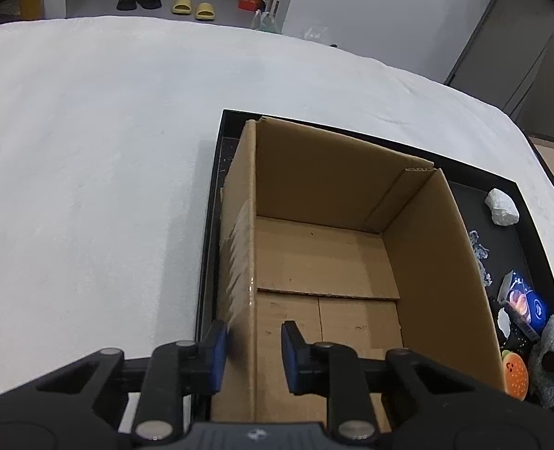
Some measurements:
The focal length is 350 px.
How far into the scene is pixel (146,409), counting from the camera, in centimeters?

6.2 centimeters

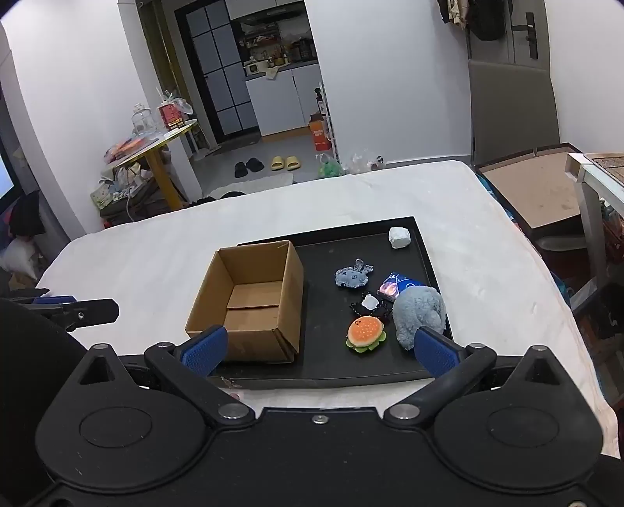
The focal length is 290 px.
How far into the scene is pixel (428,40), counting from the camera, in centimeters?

123.7 centimeters

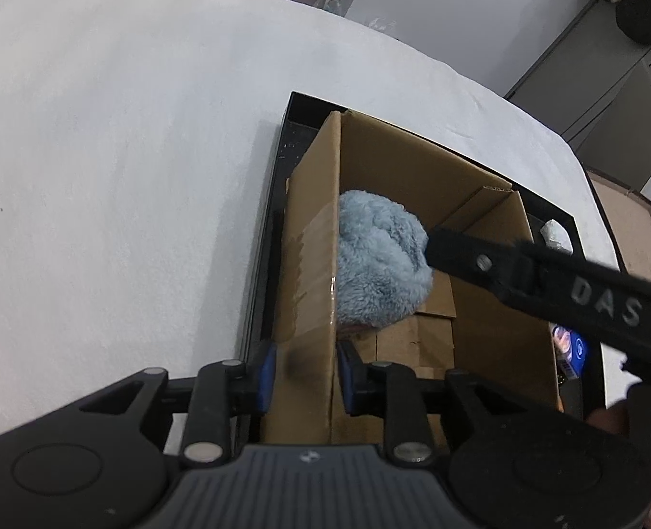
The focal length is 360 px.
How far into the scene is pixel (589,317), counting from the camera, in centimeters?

8.7 centimeters

